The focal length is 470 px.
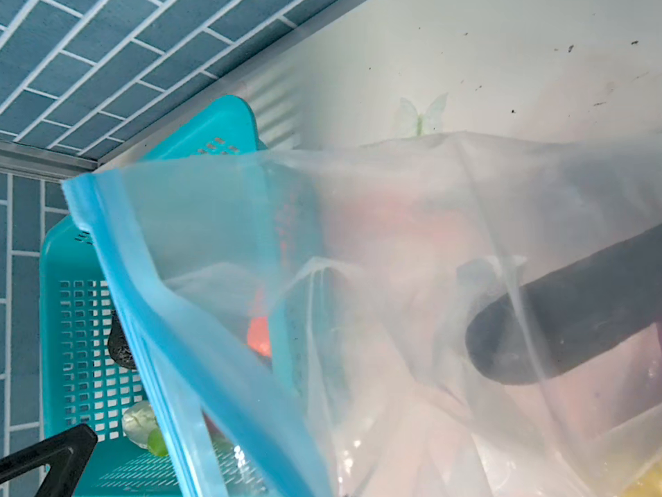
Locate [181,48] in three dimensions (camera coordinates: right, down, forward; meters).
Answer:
(-0.155, -0.193, 0.494)

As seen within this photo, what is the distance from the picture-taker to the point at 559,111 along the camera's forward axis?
0.980 ft

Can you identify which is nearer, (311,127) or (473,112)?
(473,112)

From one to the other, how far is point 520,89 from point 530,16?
0.151 ft

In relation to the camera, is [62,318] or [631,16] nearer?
[631,16]

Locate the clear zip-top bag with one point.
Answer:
(557, 225)

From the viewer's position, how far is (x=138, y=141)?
638mm

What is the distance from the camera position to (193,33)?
474mm

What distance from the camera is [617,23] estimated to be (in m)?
0.283

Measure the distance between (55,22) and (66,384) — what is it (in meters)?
0.336

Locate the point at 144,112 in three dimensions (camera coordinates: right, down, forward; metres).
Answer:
(-0.239, -0.162, 0.608)

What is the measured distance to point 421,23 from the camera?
366mm

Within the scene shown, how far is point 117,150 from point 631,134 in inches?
25.33

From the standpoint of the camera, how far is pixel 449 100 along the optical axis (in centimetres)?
34.7

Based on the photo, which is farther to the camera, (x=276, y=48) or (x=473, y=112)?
(x=276, y=48)

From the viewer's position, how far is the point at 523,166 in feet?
0.989

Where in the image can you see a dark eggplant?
[615, 291]

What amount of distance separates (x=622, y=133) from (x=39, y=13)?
0.476 meters

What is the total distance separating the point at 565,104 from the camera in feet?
0.974
